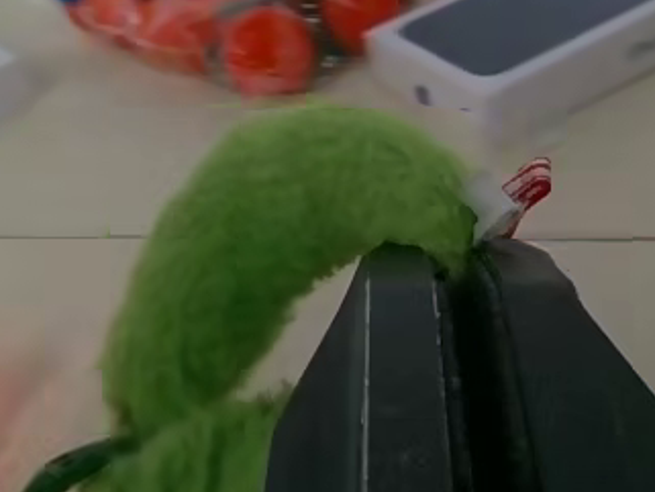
Prompt: How far does pixel (213, 397) lie from the point of view of this shot, in cm? No need to be exact. Answer in JSON.
Response: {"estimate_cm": 10}

Prompt: What's the depth of pixel (178, 474) in this frame, in cm? No need to be exact. Answer in JSON.
Response: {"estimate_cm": 10}

Prompt: Please report how much more distance separates the camera from pixel (547, 86) than from pixel (425, 190). Use cm. No need to be exact. Answer in JSON.
Response: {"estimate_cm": 22}

Prompt: From where the camera sits, does pixel (264, 148) lie nearer than pixel (502, 364)? Answer in JSON.
Response: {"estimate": false}

